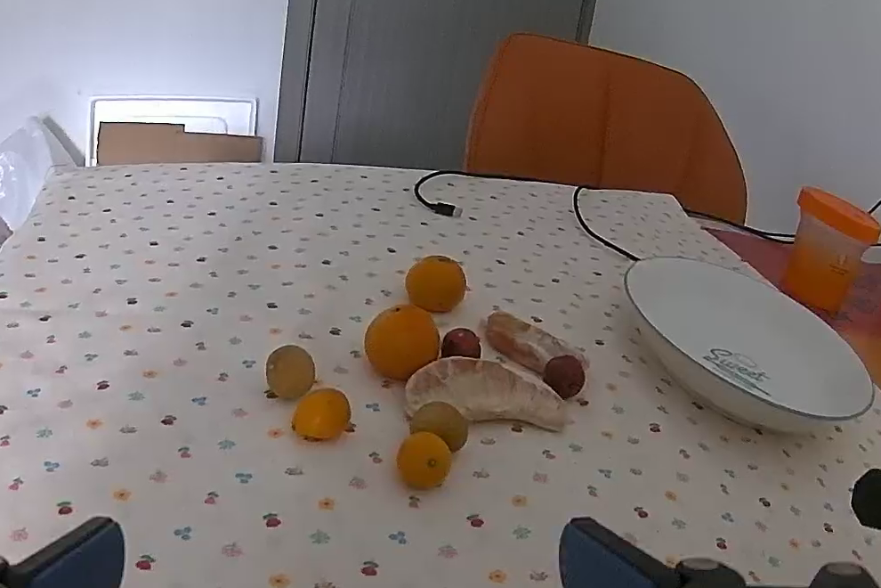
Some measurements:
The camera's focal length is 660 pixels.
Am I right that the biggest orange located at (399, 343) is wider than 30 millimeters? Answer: Yep
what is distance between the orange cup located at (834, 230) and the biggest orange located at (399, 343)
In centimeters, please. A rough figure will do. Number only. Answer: 51
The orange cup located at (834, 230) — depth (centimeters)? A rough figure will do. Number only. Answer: 53
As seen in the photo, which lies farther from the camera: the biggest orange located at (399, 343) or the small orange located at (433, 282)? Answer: small orange
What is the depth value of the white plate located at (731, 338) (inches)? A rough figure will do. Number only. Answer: 18
